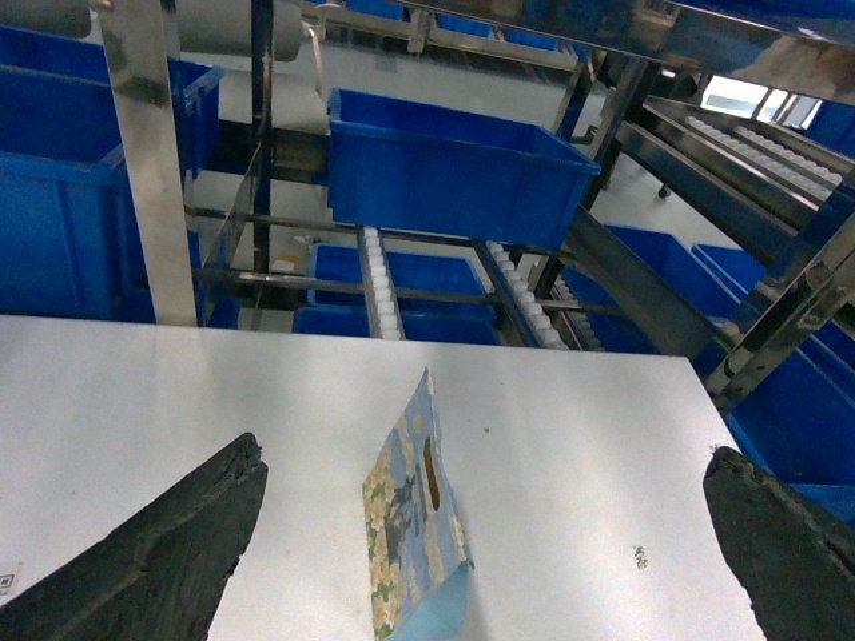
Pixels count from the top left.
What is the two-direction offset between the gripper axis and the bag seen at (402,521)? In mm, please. 32 millimetres left, 209 millimetres down
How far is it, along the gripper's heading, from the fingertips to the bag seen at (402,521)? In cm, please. 16.4 centimetres
